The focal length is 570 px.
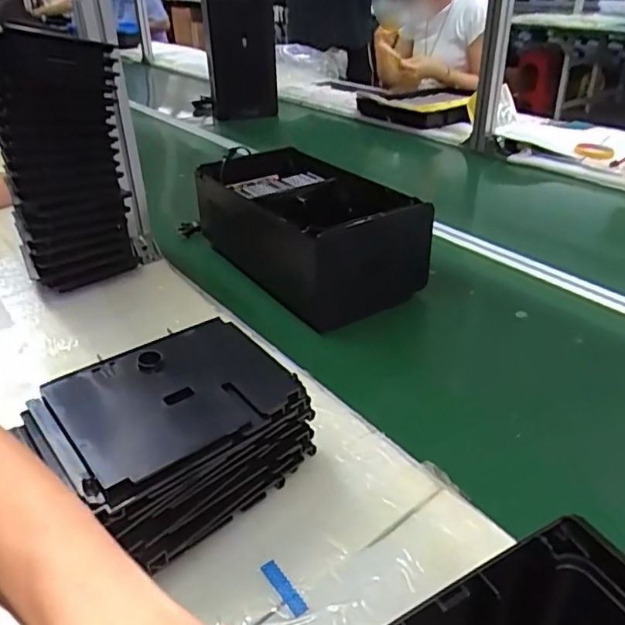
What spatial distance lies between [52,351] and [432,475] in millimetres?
487

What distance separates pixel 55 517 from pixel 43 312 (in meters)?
0.59

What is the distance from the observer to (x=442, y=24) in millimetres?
1807

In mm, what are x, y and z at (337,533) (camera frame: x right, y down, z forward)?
(21, 181, 468)

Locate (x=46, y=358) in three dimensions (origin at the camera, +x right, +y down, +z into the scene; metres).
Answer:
(-0.334, 0.058, 0.714)

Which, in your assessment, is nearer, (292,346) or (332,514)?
(332,514)

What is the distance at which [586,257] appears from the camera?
130.3 cm

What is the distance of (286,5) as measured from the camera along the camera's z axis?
87.09 inches

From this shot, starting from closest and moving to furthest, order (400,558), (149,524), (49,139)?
(149,524)
(400,558)
(49,139)

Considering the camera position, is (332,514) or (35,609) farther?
(332,514)

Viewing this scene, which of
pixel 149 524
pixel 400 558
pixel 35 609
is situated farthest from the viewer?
pixel 400 558

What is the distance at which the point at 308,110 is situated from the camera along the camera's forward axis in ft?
6.12

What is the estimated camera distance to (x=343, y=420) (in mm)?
573

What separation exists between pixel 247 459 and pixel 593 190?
3.630 ft

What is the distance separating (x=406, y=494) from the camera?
0.50 meters

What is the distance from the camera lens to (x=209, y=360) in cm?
47.7

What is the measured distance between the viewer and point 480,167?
1.41 meters

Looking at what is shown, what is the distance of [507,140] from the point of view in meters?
1.35

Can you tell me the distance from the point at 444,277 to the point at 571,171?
1.925 feet

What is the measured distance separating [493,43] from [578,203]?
1.291 feet

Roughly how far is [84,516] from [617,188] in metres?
1.24

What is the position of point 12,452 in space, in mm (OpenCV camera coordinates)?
(-156, 73, 296)

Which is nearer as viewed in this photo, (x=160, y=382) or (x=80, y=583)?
(x=80, y=583)
